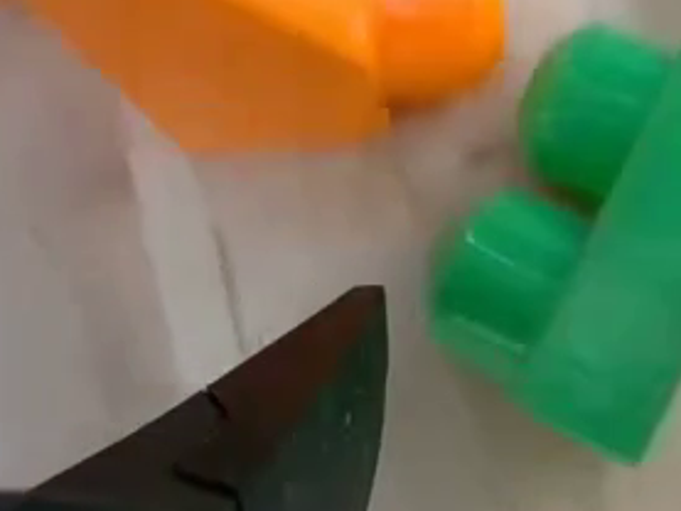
| point (x=259, y=458)/point (x=40, y=116) farther from lens | point (x=40, y=116) |
| direct distance point (x=271, y=222)–point (x=188, y=431) (cm) | 7.6 |
| range point (x=473, y=234) to point (x=296, y=490) (cm) | 5.3 |
| spatial distance point (x=40, y=116) to point (x=259, y=458) (cm) | 10.9 |
| point (x=473, y=234) vs point (x=188, y=431) farther | point (x=473, y=234) |
| point (x=384, y=477) z distance from camera (cm) | 13.3 |
| point (x=271, y=222) distance to camera (cm) | 14.4 |
